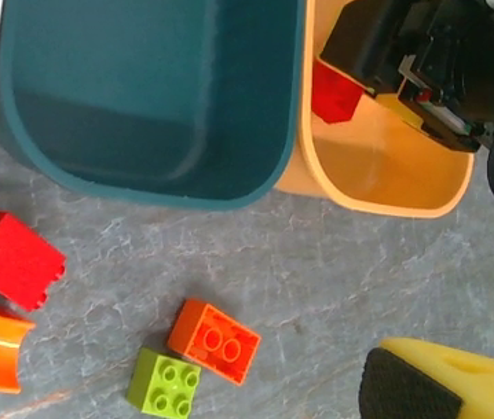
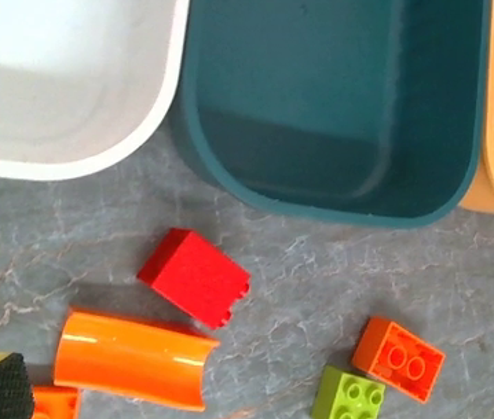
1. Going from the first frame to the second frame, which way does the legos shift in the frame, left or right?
right
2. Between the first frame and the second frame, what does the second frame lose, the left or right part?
right
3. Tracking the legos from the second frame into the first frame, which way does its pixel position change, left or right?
left
